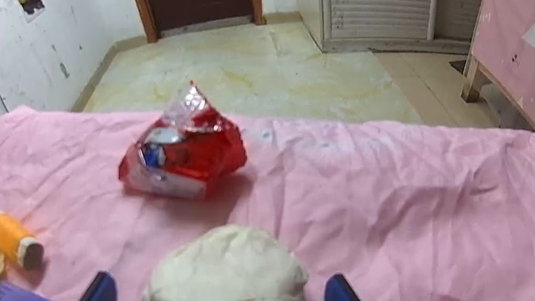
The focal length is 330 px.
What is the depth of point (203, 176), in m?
0.148
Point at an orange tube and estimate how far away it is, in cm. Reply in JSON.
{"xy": [11, 240], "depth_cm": 14.8}
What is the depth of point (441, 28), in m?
1.502
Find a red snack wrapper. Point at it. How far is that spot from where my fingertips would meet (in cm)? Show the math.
Where the fingertips would meet: pixel (222, 288), depth ≈ 12.9 cm
Red snack wrapper: pixel (185, 159), depth ≈ 15.0 cm
Forward = object depth − fingertip depth = 15.0 − 12.9 = 2.1 cm
Right of the fingertips ≈ -1.7 cm
Down from the fingertips ≈ -5.5 cm
Straight-line distance = √(forward² + right² + down²) = √(2.1² + (-1.7)² + (-5.5)²) = 6.1 cm
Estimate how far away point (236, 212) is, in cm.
15.2
